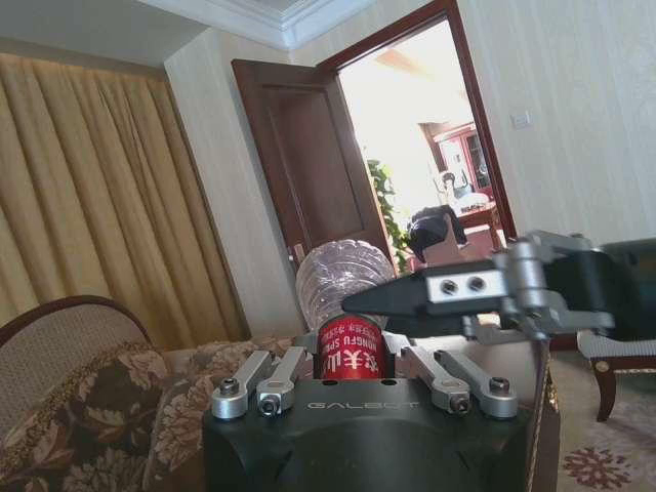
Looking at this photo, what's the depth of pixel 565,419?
5.3 feet
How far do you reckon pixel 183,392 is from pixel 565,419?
4.9 feet
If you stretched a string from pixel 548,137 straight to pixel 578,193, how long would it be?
1.0 feet
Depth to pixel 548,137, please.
6.7 feet
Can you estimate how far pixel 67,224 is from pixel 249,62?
4.3 feet
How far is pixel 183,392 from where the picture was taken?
3.9 feet
